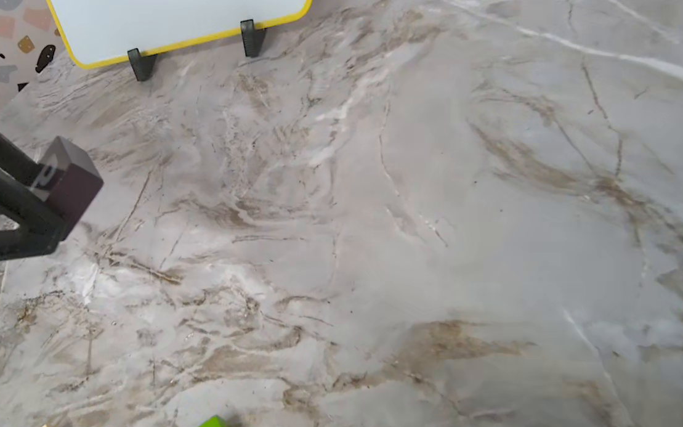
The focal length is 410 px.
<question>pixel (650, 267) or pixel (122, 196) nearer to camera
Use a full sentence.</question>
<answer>The nearer to the camera, of pixel (650, 267) and pixel (122, 196), is pixel (650, 267).</answer>
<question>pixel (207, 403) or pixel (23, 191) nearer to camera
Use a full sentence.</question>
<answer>The nearer to the camera, of pixel (207, 403) and pixel (23, 191), is pixel (23, 191).</answer>
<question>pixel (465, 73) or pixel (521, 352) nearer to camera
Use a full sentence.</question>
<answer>The nearer to the camera, of pixel (465, 73) and pixel (521, 352), is pixel (521, 352).</answer>
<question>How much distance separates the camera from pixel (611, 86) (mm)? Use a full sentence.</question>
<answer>The photo places pixel (611, 86) at a depth of 310 millimetres.</answer>
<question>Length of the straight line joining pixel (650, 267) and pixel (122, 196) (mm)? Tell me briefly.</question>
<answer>Straight-line distance, pixel (650, 267) to pixel (122, 196): 360 millimetres.</answer>
